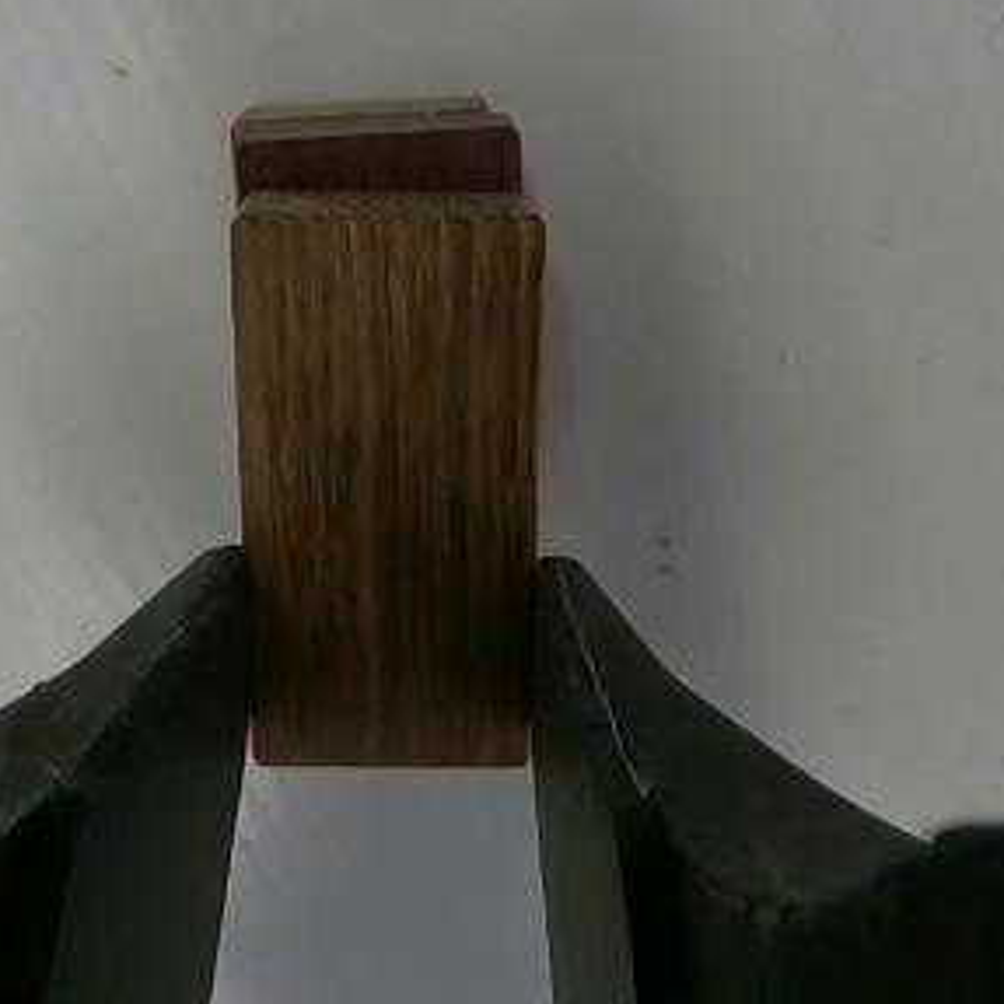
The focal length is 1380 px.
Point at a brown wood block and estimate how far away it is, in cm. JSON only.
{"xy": [386, 306], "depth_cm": 12.9}
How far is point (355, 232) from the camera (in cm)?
12.7
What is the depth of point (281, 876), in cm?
20.5
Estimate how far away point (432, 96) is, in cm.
16.7
